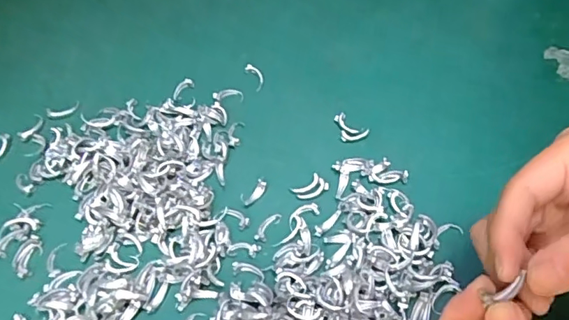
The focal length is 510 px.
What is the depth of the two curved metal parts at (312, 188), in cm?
33.5
